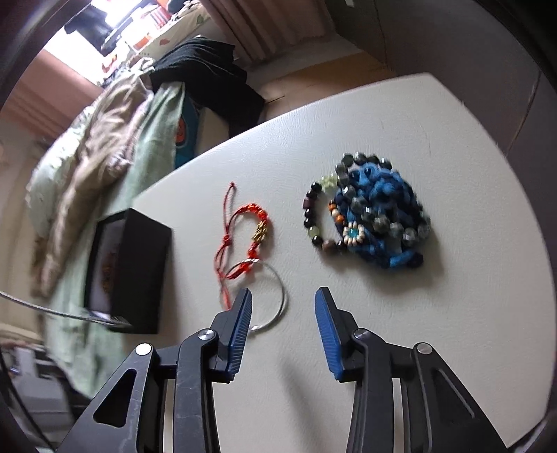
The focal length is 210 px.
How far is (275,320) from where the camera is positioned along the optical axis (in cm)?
13.9

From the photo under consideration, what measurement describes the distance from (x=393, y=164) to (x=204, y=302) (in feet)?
0.603

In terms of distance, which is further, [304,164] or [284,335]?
[304,164]

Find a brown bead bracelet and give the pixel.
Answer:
(106, 265)

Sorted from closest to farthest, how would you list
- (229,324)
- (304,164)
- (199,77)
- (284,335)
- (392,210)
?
(229,324), (392,210), (284,335), (304,164), (199,77)

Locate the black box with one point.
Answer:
(136,275)

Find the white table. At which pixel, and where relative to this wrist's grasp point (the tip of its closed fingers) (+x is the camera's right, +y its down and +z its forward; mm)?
[383, 105], offset (91, -159, 22)

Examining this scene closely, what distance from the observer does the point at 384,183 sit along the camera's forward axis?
111mm

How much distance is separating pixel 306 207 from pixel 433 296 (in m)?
0.104

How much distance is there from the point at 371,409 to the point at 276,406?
0.106 meters

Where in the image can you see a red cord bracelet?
(251, 237)

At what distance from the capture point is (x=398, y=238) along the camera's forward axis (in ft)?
0.356

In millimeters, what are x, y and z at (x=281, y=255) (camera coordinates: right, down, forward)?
(0, 11, 151)

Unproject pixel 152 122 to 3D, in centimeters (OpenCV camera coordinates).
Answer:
(-31.8, -28.9, 39.7)

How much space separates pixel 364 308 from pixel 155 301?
0.186m

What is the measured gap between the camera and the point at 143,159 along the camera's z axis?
338mm

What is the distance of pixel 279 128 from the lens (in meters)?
0.191

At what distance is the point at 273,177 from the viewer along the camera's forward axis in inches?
6.89

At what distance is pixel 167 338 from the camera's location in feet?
0.557

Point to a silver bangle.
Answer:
(275, 300)

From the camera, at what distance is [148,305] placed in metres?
0.170

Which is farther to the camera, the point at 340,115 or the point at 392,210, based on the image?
the point at 340,115
